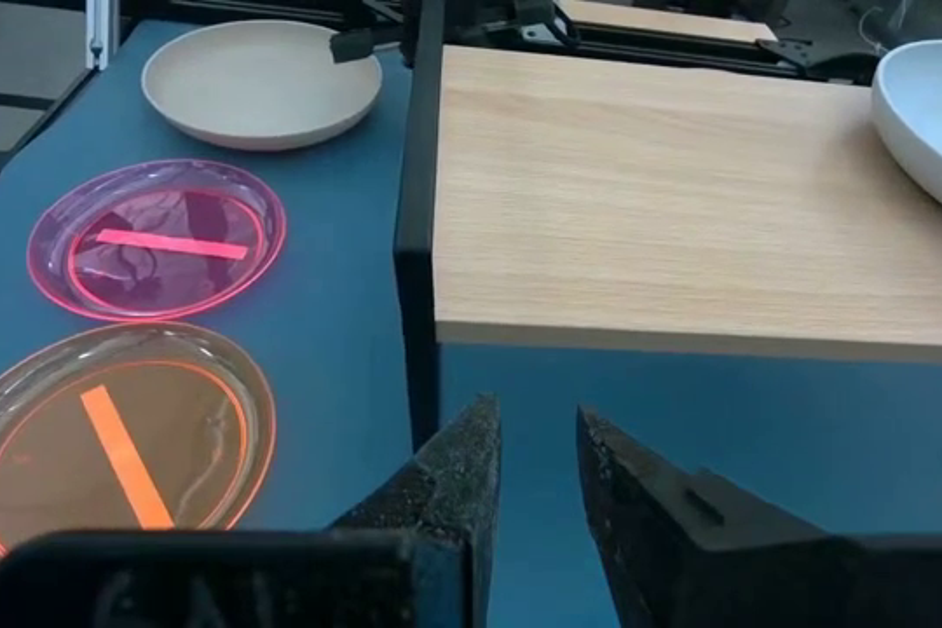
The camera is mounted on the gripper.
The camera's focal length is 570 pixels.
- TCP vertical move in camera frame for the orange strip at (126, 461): Down
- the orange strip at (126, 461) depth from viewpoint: 28.4 cm
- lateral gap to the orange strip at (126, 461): 18.8 cm to the left
